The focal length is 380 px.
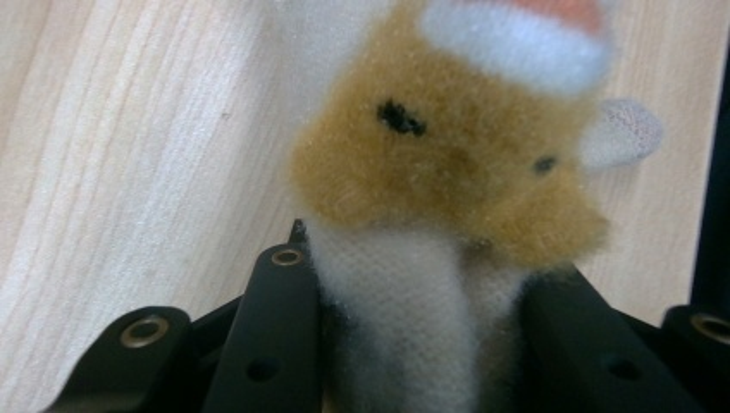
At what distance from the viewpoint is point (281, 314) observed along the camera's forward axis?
0.065 metres

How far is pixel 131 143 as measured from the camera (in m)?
0.111

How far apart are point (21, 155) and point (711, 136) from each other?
0.732 feet

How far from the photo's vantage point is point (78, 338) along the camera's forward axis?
0.335 feet

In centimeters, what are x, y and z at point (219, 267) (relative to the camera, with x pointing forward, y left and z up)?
(10.8, 4.2, -1.8)

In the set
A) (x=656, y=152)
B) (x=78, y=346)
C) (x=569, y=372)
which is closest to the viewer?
(x=569, y=372)

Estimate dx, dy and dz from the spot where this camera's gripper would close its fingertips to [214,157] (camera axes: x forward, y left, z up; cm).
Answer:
(0.5, 5.0, 1.0)

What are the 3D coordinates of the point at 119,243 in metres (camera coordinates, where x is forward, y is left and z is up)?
(0.107, 0.071, -0.011)

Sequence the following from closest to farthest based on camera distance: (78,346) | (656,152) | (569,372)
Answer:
(569,372), (78,346), (656,152)

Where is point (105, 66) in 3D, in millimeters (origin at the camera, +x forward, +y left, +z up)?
(114, 80, 43)

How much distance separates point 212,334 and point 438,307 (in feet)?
0.141

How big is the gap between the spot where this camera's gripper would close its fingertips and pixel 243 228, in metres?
0.042

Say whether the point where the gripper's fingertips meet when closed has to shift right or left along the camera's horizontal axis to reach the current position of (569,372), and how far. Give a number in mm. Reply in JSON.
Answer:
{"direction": "right", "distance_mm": 25}

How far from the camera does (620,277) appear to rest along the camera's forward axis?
0.395 ft

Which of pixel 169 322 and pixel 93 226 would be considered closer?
pixel 169 322

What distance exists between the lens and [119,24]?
0.116 meters

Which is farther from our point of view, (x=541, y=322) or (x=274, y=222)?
(x=274, y=222)

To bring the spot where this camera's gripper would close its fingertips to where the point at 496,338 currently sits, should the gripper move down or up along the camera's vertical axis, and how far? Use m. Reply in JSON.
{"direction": "down", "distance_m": 0.028}

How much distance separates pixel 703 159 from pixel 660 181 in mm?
19

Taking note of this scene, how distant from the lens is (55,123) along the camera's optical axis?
0.361 ft

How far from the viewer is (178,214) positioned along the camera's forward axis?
10.9 centimetres

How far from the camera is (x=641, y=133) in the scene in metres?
0.114

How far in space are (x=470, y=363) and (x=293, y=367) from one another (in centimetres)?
3.1

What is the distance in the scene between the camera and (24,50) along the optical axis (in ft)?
0.369

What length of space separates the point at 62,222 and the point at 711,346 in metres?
0.151

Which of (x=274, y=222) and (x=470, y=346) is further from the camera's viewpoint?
(x=274, y=222)

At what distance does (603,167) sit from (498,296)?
0.235ft
